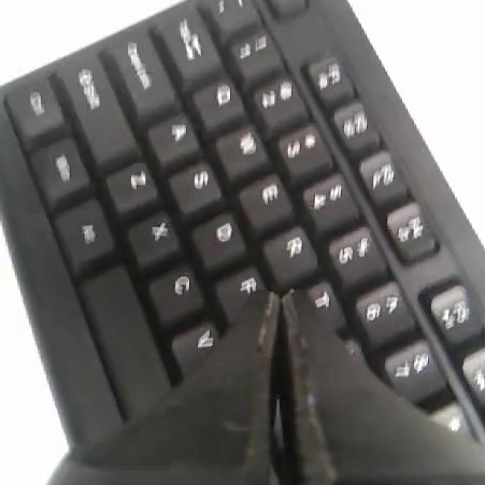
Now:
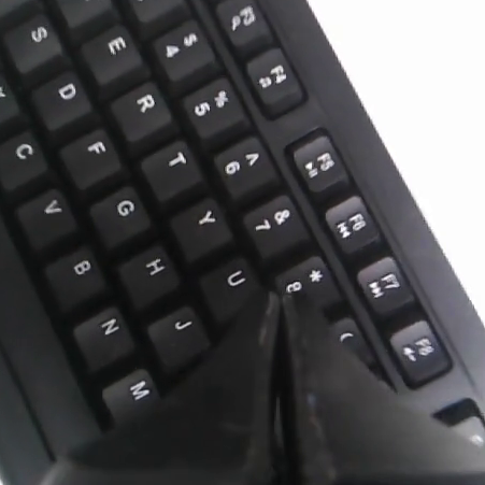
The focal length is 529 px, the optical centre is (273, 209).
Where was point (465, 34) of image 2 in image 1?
out of view
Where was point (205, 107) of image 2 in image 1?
[350, 251]
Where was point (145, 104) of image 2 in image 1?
[295, 246]
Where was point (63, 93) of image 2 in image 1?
[221, 232]
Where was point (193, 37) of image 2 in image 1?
[340, 188]
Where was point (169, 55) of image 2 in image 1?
[318, 203]
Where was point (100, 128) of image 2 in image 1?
[252, 265]
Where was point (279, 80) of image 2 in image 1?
[418, 231]
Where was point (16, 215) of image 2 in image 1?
[171, 343]
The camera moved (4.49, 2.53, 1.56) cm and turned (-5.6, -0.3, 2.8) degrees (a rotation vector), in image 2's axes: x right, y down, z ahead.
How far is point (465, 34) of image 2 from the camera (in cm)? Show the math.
In image 1: out of view, so can't triangulate
Depth by eye ≈ 17.3 cm
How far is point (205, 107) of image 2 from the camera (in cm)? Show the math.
In image 1: (350, 251)
Lens distortion: small
Corrected for the turn = (350, 251) rotated by (5.6, 0.3, -2.8) degrees = (353, 195)
Disparity in x = 353 - 205 = 148 px
Pixels from centre = 353 - 273 = 80 px
Depth = (focal length × move right - pixels from centre × move ahead) / disparity = (529 × 4.49 - 80 × 1.56) / 148 = (2375.21 - 124.8) / 148 = 2250.41 / 148 = 15.2 cm
